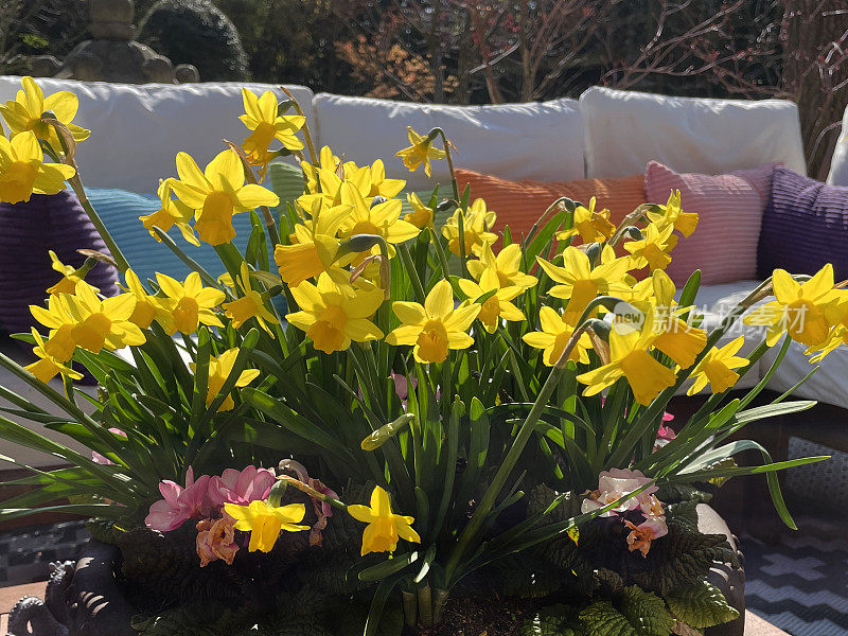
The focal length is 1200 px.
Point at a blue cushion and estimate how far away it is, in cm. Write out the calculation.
Pixel: (146, 245)
Opposite edges: (89, 198), (242, 251)
Size in the image = sqrt((242 - 89)^2 + (251 - 198)^2) = 162 px
Actual size ≈ 35.4 cm
Distance = focal length * actual size / size in the image = 1200 * 35.4 / 162 = 262.2 cm
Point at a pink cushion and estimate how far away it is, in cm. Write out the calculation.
Pixel: (716, 221)
Opposite edges: (702, 175), (731, 281)
Size in the image = sqrt((731 - 702)^2 + (281 - 175)^2) = 110 px
Actual size ≈ 28.8 cm
Distance = focal length * actual size / size in the image = 1200 * 28.8 / 110 = 314.2 cm
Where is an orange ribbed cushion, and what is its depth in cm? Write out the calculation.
Pixel: (543, 194)
Opposite edges: (460, 190), (642, 196)
Size in the image = sqrt((642 - 460)^2 + (196 - 190)^2) = 182 px
Actual size ≈ 45.9 cm
Distance = focal length * actual size / size in the image = 1200 * 45.9 / 182 = 302.6 cm
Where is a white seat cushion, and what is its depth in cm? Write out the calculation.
Pixel: (467, 129)
Opposite edges: (319, 125), (582, 146)
Size in the image = sqrt((582 - 319)^2 + (146 - 125)^2) = 264 px
Actual size ≈ 69.6 cm
Distance = focal length * actual size / size in the image = 1200 * 69.6 / 264 = 316.4 cm
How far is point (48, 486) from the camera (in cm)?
154.8
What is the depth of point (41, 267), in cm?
229.8
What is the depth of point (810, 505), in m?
2.773
